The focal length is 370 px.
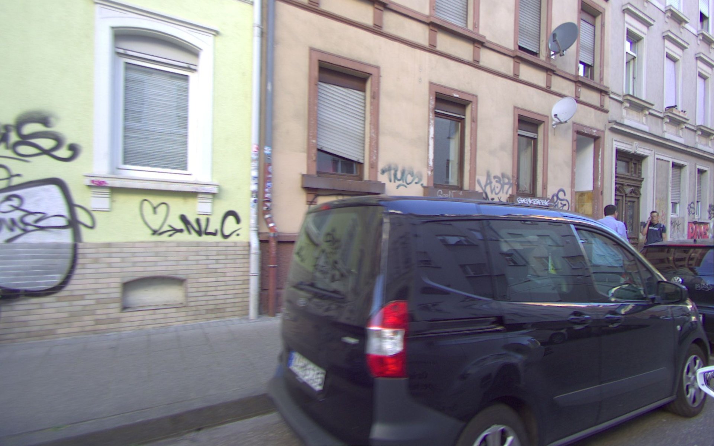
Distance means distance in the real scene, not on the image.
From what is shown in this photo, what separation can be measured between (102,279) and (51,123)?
1803 millimetres

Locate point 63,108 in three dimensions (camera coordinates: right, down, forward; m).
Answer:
(-3.45, -1.31, 4.26)

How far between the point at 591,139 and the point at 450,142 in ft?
16.8

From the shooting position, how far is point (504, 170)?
8340mm

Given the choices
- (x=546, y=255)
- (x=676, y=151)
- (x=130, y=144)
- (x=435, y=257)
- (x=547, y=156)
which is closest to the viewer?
(x=435, y=257)

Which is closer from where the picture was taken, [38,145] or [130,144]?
[38,145]

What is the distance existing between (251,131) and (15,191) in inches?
108

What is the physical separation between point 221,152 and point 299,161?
1168 millimetres

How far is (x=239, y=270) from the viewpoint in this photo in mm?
5255

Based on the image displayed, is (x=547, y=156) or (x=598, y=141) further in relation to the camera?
(x=598, y=141)

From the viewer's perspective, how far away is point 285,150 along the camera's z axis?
5672 mm

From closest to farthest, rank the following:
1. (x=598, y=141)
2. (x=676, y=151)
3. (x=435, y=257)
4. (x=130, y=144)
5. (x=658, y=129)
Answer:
(x=435, y=257)
(x=130, y=144)
(x=598, y=141)
(x=658, y=129)
(x=676, y=151)

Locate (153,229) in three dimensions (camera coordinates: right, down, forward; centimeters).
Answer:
(-267, 5, 474)

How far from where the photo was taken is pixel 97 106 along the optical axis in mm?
4395

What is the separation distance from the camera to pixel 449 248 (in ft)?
6.74

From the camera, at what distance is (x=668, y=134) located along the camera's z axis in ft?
41.2

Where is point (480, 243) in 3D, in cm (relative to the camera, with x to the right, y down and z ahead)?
(70, 10, 212)

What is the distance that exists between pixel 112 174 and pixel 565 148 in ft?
32.4

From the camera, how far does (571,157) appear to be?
966 centimetres

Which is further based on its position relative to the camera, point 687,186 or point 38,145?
point 687,186

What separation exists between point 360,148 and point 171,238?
339 centimetres

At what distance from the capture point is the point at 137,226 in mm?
4638

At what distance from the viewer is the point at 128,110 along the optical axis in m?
4.82
